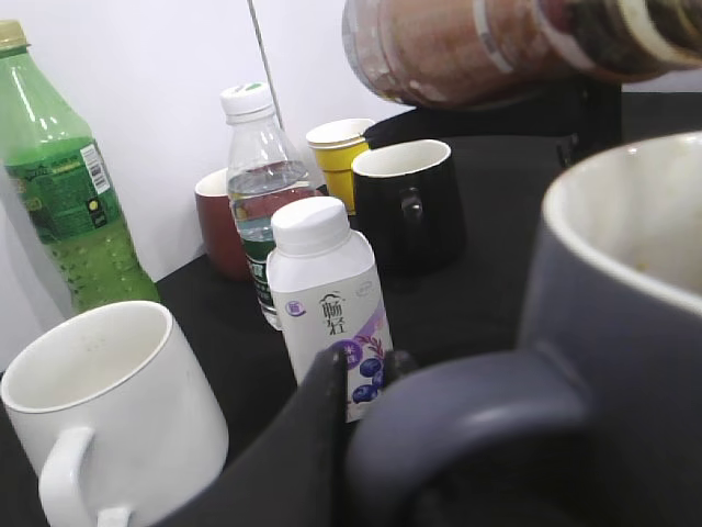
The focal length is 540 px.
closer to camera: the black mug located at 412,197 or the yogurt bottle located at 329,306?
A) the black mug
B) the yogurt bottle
B
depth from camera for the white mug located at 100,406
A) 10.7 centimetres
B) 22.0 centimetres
B
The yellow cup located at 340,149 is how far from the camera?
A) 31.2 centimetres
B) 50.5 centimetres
B
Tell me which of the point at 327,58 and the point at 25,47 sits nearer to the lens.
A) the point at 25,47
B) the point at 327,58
A
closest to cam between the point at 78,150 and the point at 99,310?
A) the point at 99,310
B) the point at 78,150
A
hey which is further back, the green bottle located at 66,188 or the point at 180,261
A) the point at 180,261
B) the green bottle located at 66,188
A
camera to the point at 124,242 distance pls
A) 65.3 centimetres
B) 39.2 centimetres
B
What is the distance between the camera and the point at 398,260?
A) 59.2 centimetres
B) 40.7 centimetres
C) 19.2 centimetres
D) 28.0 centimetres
B
